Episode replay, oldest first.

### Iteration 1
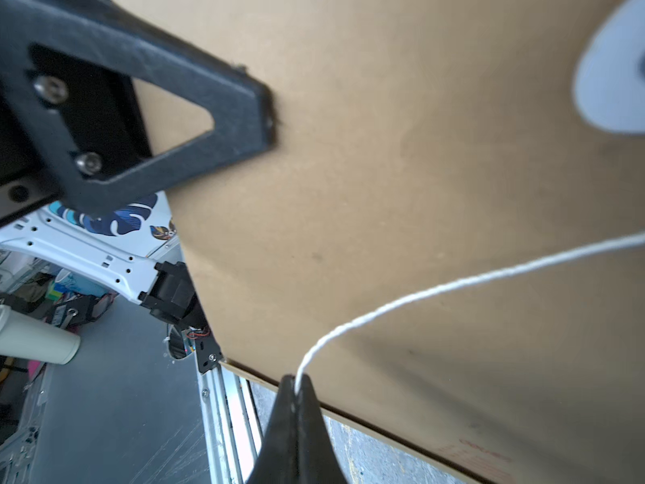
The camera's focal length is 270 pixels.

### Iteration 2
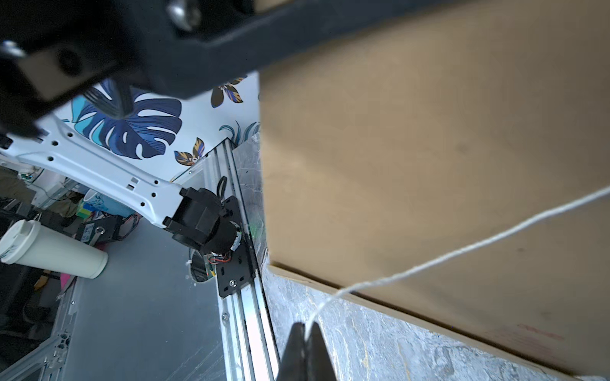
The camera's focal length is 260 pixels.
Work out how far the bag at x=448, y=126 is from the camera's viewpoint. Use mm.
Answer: 72
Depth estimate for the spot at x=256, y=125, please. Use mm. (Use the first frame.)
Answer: 66
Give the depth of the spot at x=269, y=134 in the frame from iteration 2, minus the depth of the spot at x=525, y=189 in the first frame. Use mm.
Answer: 39
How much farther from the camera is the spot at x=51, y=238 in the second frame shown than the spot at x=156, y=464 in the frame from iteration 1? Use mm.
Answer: 165
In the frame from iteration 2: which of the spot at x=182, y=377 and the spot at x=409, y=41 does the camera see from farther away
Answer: spot at x=182, y=377
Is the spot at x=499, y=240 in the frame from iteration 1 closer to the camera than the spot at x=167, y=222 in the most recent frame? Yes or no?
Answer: yes
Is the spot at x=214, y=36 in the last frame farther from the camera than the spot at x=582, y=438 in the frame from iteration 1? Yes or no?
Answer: no
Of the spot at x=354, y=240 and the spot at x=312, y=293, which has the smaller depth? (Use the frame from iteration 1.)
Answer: spot at x=354, y=240
